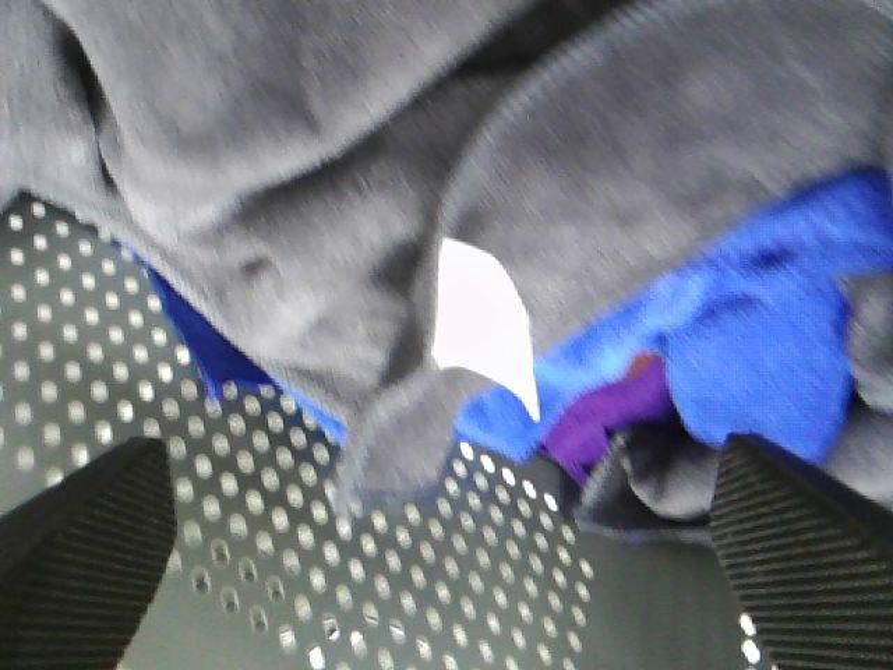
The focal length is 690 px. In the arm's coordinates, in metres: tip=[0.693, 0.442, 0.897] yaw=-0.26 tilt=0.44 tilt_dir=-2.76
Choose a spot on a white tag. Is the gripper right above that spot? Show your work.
White tag: pixel (480, 320)
Going straight down, the gripper lands at: (544, 264)
Error right in the picture ≈ -0.011 m
Error up in the picture ≈ -0.006 m
Picture right, in the arm's axes = (cos(yaw), sin(yaw)) = (cos(-0.26), sin(-0.26)) = (0.966, -0.257)
Picture up, in the arm's axes = (-sin(yaw), cos(yaw)) = (0.257, 0.966)
Move = error right · picture right + error up · picture up = -0.011 · (0.966, -0.257) + (-0.006) · (0.257, 0.966) = (-0.012, -0.003) m
New position = tip + move = (0.693, 0.442) + (-0.012, -0.003) = (0.681, 0.439) m
Distance to move = √((-0.012)² + (-0.003)²) = 0.012 m
Lined up (within 0.02 m)? 0.012 < 0.02, so yes
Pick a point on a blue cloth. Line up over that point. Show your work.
Blue cloth: pixel (740, 349)
Going straight down, the gripper lands at: (544, 264)
Error right in the picture ≈ 0.055 m
Error up in the picture ≈ -0.029 m
Picture right, in the arm's axes = (cos(yaw), sin(yaw)) = (cos(-0.26), sin(-0.26)) = (0.966, -0.257)
Picture up, in the arm's axes = (-sin(yaw), cos(yaw)) = (0.257, 0.966)
Move = error right · picture right + error up · picture up = 0.055 · (0.966, -0.257) + (-0.029) · (0.257, 0.966) = (0.046, -0.042) m
New position = tip + move = (0.693, 0.442) + (0.046, -0.042) = (0.739, 0.400) m
Distance to move = √(0.046² + (-0.042)²) = 0.062 m
Lined up before moving (within 0.02 m)? 0.062 ≥ 0.02, so no
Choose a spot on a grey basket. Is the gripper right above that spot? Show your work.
Grey basket: pixel (281, 546)
Going straight down, the gripper lands at: (544, 264)
Error right in the picture ≈ -0.074 m
Error up in the picture ≈ -0.115 m
Picture right, in the arm's axes = (cos(yaw), sin(yaw)) = (cos(-0.26), sin(-0.26)) = (0.966, -0.257)
Picture up, in the arm's axes = (-sin(yaw), cos(yaw)) = (0.257, 0.966)
Move = error right · picture right + error up · picture up = -0.074 · (0.966, -0.257) + (-0.115) · (0.257, 0.966) = (-0.101, -0.092) m
New position = tip + move = (0.693, 0.442) + (-0.101, -0.092) = (0.592, 0.350) m
Distance to move = √((-0.101)² + (-0.092)²) = 0.137 m
Lined up (within 0.02 m)? 0.137 ≥ 0.02, so no
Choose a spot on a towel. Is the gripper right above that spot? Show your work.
Towel: pixel (281, 210)
Going straight down, the gripper lands at: (544, 264)
Error right in the picture ≈ -0.068 m
Error up in the picture ≈ 0.010 m
Picture right, in the arm's axes = (cos(yaw), sin(yaw)) = (cos(-0.26), sin(-0.26)) = (0.966, -0.257)
Picture up, in the arm's axes = (-sin(yaw), cos(yaw)) = (0.257, 0.966)
Move = error right · picture right + error up · picture up = -0.068 · (0.966, -0.257) + 0.010 · (0.257, 0.966) = (-0.063, 0.027) m
New position = tip + move = (0.693, 0.442) + (-0.063, 0.027) = (0.630, 0.469) m
Distance to move = √((-0.063)² + 0.027²) = 0.069 m
Lined up (within 0.02 m)? 0.069 ≥ 0.02, so no
